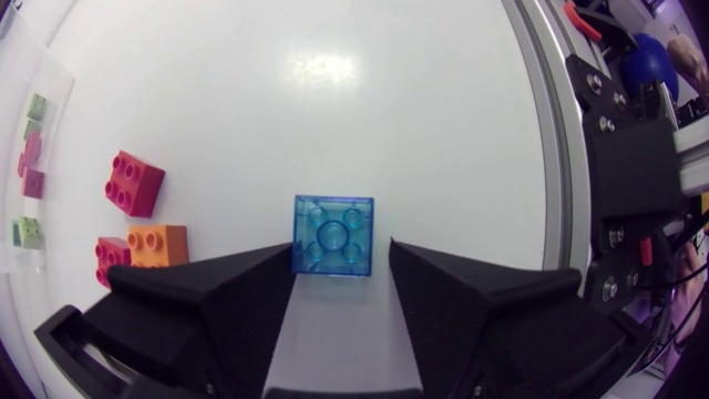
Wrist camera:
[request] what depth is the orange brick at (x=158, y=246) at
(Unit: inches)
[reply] I'd estimate 3.8 in.
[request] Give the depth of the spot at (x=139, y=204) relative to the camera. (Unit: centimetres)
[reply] About 10.7 cm from the camera.
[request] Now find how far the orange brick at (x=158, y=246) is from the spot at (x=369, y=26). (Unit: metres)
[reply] About 0.177 m apart.
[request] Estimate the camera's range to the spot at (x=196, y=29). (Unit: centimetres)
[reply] That's 14.3 cm.
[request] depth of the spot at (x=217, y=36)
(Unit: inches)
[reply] Estimated at 5.5 in.
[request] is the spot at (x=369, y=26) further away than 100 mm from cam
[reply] Yes
